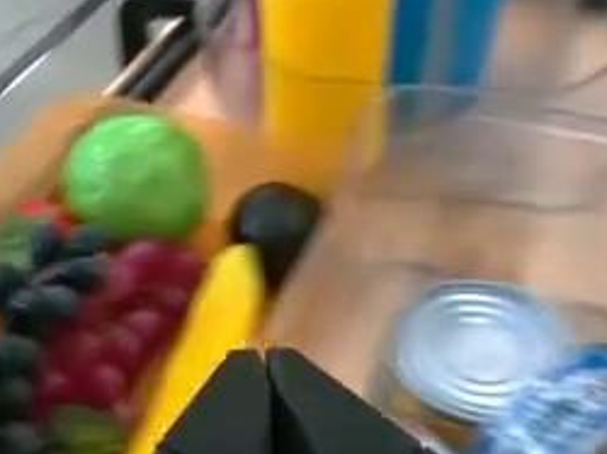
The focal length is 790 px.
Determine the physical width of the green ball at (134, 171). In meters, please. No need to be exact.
0.08 m wide.
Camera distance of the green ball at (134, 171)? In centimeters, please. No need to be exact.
Somewhere near 41 cm.
